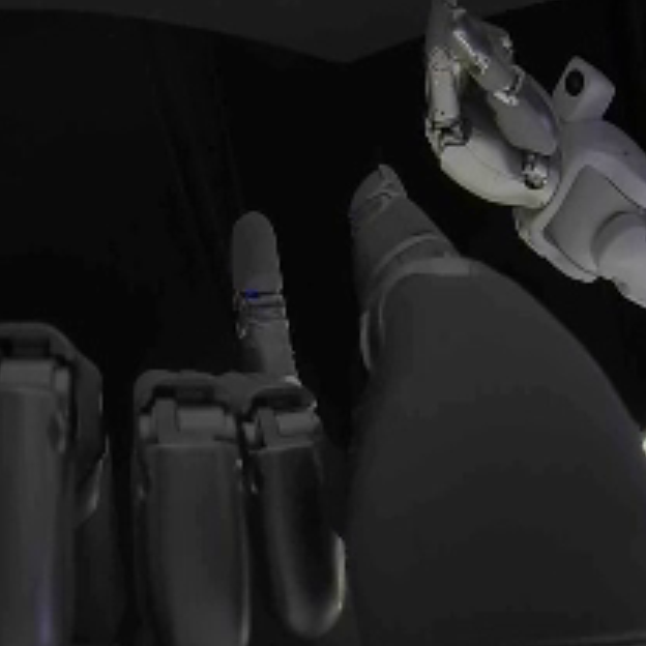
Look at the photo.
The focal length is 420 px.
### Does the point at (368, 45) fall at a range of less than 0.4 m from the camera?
no

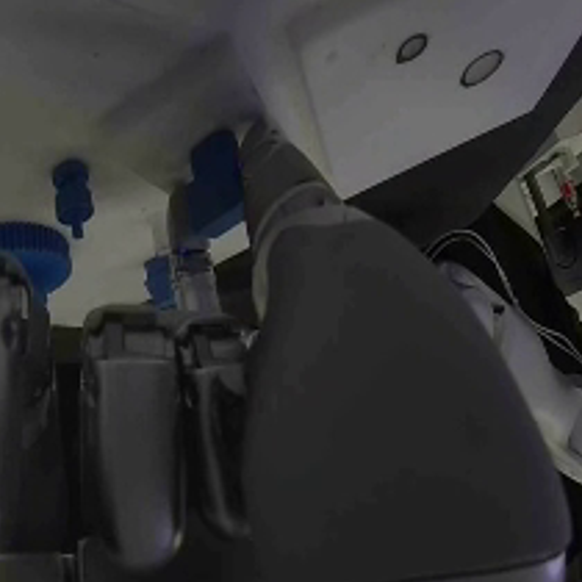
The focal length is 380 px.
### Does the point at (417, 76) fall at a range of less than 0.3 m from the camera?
yes

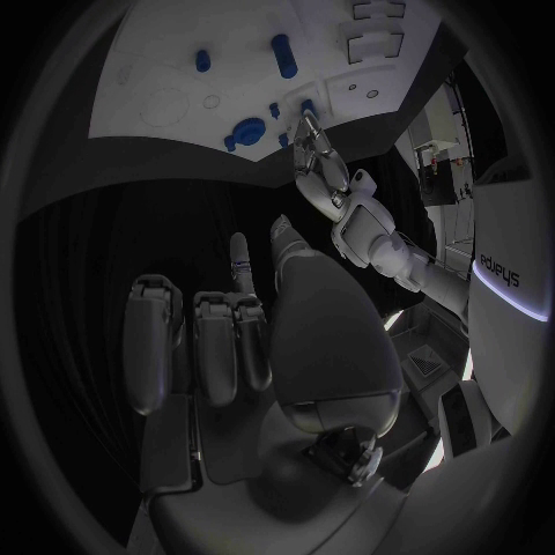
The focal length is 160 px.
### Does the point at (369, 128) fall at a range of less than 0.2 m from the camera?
no

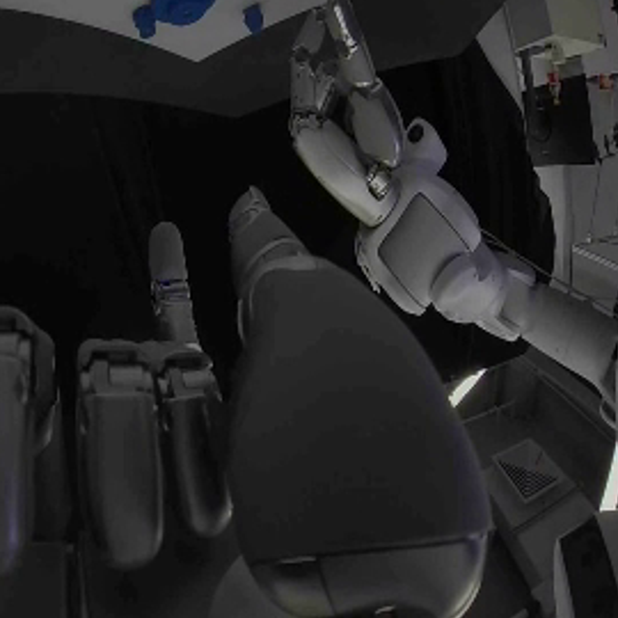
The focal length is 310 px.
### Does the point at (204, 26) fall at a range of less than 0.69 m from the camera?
yes

